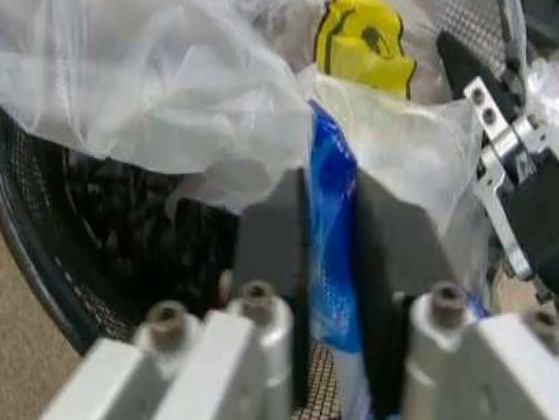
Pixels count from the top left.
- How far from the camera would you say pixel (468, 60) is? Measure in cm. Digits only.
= 23.5
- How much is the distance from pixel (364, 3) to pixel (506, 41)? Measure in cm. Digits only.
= 7.5
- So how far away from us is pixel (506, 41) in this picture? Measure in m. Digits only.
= 0.226
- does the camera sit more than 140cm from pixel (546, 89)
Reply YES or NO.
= NO
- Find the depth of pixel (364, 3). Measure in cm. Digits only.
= 22.7
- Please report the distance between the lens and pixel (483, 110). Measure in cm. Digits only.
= 21.8
